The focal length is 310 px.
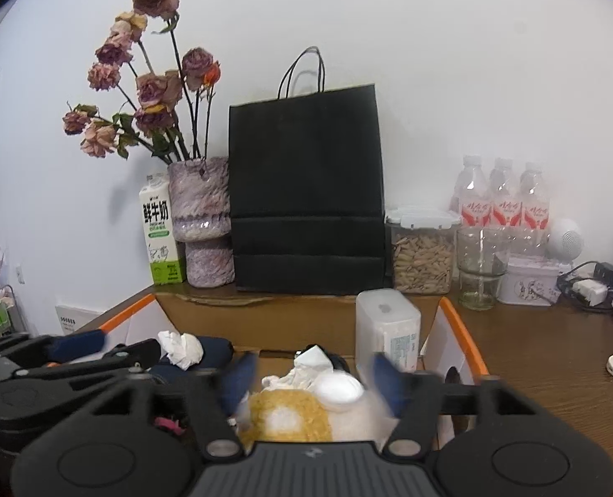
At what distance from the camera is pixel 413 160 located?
1.744 ft

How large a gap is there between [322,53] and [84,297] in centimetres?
105.5

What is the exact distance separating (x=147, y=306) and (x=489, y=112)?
2.085 ft

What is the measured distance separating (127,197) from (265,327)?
63.9cm

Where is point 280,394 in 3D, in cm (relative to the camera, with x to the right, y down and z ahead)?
(-1.6, 9.0, 17.7)

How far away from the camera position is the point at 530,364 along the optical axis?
25.7 cm

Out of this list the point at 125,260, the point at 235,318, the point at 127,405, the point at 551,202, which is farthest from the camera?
the point at 125,260

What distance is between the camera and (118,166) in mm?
718

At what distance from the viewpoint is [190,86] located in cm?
43.1

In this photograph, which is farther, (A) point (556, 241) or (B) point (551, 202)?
(B) point (551, 202)

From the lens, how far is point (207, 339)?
315 mm

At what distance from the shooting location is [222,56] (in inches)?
22.51

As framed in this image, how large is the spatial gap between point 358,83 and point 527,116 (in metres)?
0.334

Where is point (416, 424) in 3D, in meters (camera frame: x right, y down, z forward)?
(0.026, 0.040, 0.060)

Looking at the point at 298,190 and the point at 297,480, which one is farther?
the point at 298,190

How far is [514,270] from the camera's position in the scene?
0.399 metres

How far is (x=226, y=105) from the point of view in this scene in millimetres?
596

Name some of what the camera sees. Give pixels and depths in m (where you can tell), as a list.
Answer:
- glass (481, 267)
- white rectangular container (387, 327): 0.223 m
- white bottle cap (338, 391)
- milk carton (161, 233): 0.599 m
- black paper bag (308, 192): 0.485 m
